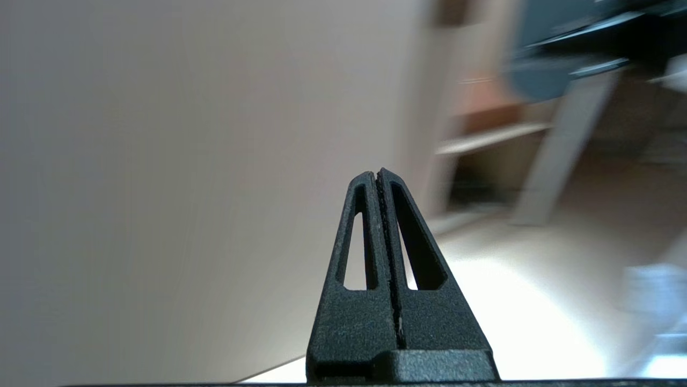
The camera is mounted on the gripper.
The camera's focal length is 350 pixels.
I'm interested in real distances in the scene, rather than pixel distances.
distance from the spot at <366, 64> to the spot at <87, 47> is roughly 35 centimeters
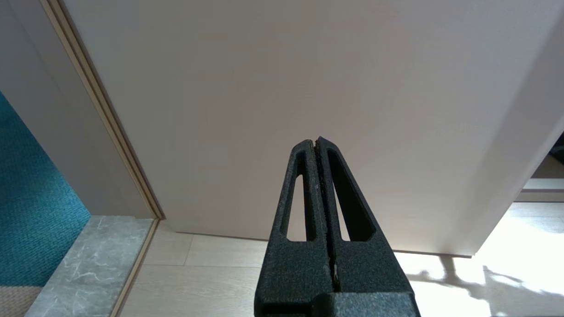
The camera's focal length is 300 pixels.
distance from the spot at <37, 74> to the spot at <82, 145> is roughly 20 centimeters
